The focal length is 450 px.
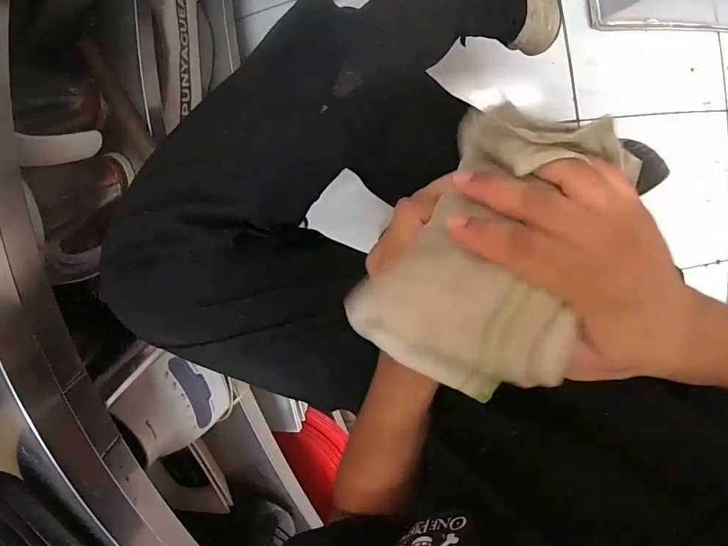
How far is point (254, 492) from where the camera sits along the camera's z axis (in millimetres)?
699

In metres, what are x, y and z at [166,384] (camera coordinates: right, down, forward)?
(-0.271, 0.143, 0.547)

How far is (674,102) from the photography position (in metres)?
0.773

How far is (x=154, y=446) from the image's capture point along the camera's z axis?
0.509 metres

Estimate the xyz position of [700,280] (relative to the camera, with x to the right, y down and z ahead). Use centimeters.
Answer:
(83.2, 1.9, 89.0)

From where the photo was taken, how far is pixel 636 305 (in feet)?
0.639

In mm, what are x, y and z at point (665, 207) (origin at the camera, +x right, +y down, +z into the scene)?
(704, -162, 878)

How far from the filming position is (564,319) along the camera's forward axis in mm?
187

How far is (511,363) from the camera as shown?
0.584 feet

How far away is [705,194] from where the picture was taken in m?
0.836

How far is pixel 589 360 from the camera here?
0.639 ft

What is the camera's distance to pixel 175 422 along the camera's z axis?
0.552 meters
